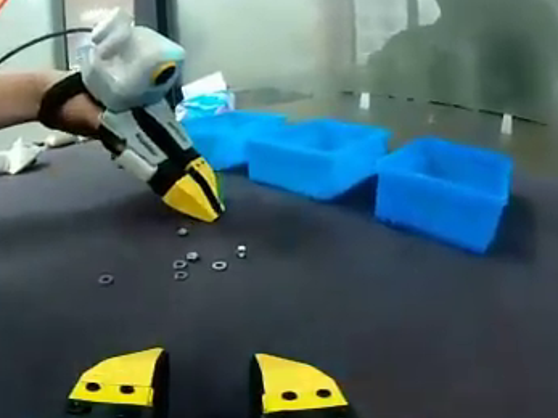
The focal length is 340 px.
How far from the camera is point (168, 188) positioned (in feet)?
0.888

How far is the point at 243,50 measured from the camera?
73.7 cm

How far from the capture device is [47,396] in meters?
0.113

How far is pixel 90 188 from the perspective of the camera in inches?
14.44

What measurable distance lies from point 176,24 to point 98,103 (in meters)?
0.746

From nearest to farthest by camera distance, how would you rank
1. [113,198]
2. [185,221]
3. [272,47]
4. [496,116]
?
[185,221]
[113,198]
[496,116]
[272,47]

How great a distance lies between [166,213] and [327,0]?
53.4 centimetres

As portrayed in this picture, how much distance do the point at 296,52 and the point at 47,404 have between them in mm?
708

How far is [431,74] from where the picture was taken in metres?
0.524

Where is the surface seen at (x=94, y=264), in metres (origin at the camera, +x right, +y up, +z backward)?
(-0.133, -0.043, -0.219)

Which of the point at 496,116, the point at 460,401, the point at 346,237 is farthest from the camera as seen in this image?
the point at 496,116

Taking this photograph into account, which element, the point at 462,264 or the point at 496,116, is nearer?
the point at 462,264

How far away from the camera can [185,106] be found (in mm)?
752

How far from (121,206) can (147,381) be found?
0.274 m

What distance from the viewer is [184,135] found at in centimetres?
31.2

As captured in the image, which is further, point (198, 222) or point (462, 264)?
point (198, 222)

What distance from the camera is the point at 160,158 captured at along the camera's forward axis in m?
0.269

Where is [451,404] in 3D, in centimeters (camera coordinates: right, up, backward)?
(8.4, -8.8, -12.3)

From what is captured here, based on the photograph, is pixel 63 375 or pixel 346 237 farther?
pixel 346 237

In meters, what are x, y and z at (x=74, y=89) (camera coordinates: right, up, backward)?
(-0.176, 0.106, -0.246)

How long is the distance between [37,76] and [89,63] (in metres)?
0.073

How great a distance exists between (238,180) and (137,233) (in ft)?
0.507

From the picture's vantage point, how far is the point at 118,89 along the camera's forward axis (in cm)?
23.4
